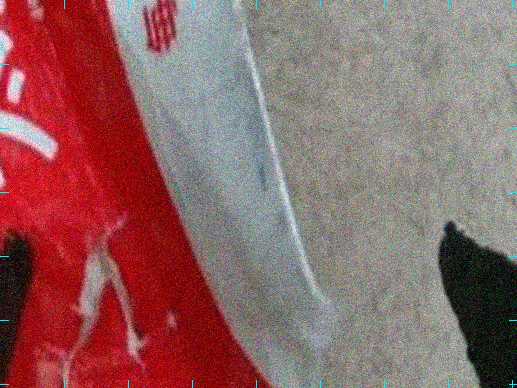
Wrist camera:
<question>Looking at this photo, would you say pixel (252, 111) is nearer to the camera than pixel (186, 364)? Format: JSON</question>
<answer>{"estimate": true}</answer>
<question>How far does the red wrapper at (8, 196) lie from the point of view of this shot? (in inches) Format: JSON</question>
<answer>{"estimate_in": 4.7}</answer>
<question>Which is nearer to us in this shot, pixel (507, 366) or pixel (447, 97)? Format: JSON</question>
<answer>{"estimate": "pixel (507, 366)"}</answer>
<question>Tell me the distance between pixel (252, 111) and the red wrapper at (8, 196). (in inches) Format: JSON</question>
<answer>{"estimate_in": 2.2}</answer>
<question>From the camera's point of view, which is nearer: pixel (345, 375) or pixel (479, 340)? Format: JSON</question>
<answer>{"estimate": "pixel (479, 340)"}</answer>
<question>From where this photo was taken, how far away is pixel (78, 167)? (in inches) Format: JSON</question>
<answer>{"estimate_in": 4.9}</answer>
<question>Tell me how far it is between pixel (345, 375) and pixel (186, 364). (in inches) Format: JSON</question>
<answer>{"estimate_in": 3.3}</answer>
